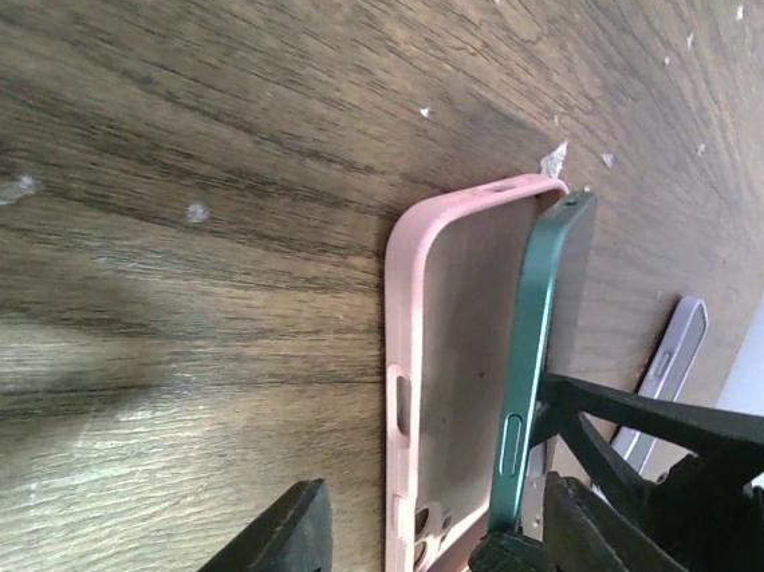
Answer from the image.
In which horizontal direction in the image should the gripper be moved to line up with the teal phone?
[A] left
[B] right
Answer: B
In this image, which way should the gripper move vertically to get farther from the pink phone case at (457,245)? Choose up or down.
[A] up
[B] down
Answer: B
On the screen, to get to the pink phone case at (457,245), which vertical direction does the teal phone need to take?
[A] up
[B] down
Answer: A
